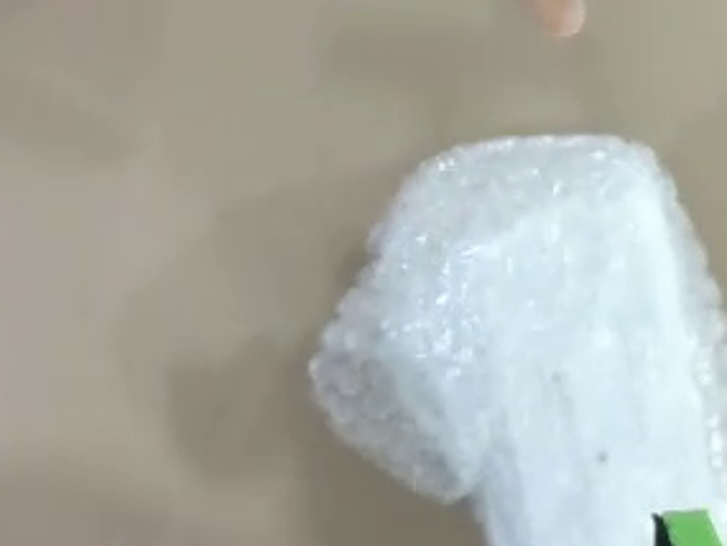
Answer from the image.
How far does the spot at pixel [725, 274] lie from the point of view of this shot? 0.285 meters
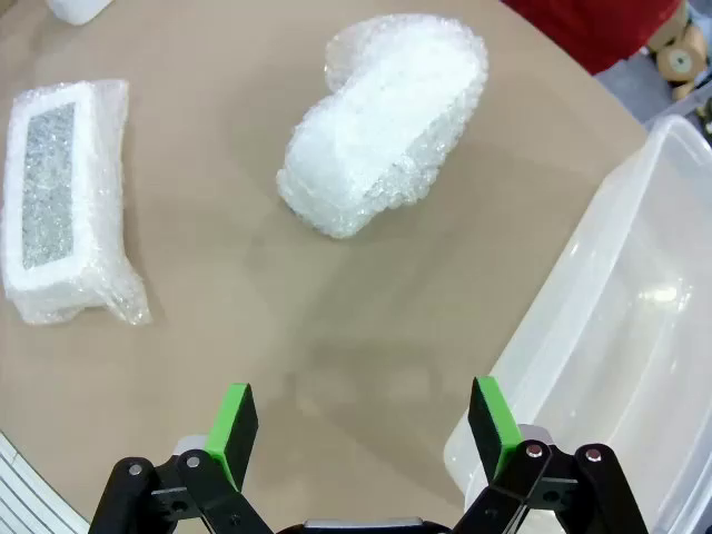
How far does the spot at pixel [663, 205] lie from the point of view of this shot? 0.287 meters
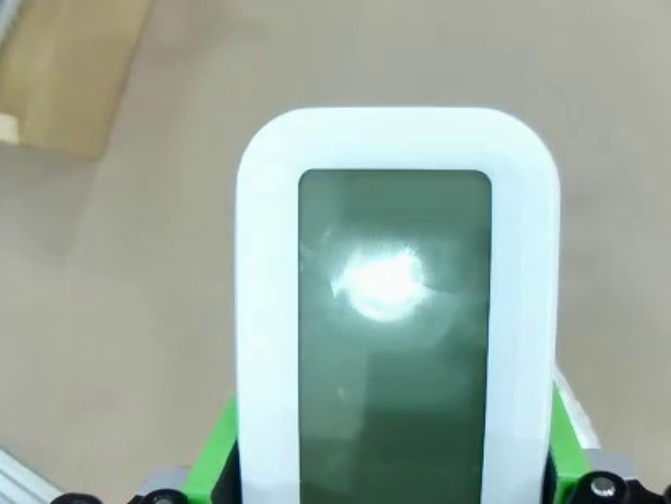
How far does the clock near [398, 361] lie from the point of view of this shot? 0.110 meters
